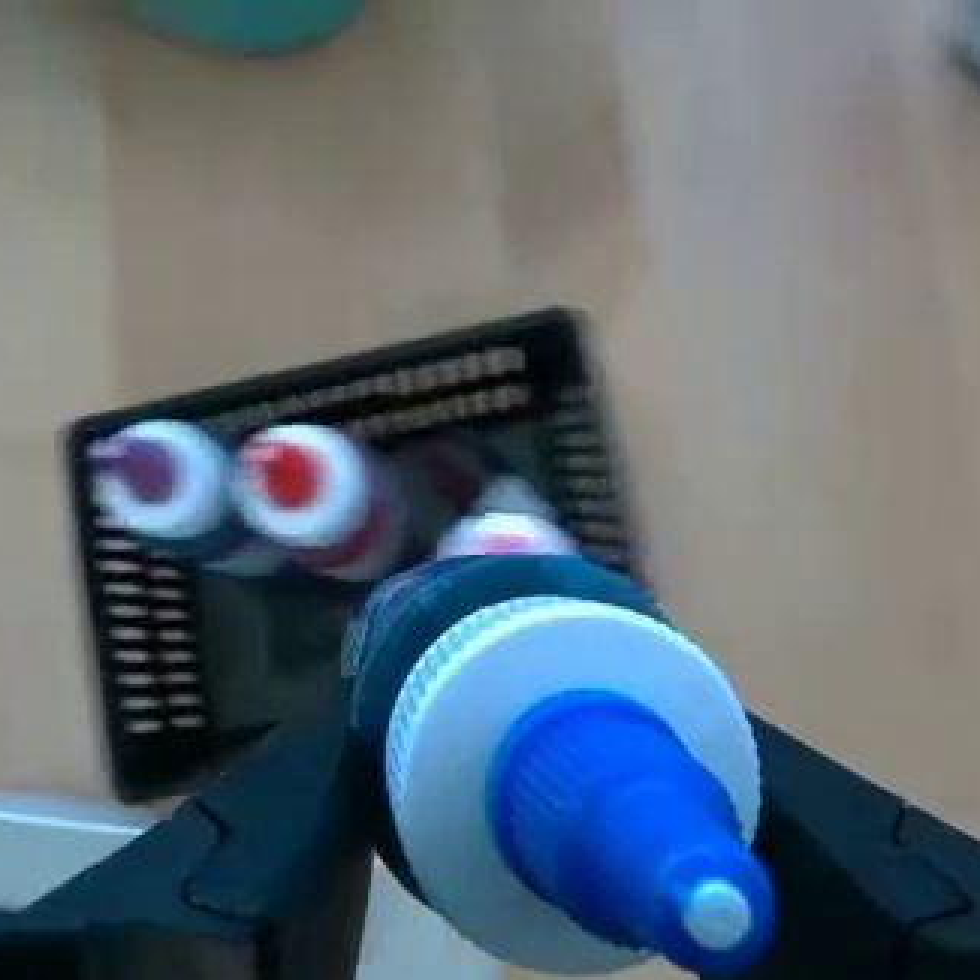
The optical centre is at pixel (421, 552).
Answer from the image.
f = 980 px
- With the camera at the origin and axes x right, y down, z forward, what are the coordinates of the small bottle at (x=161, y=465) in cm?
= [-6.1, -2.0, 23.0]
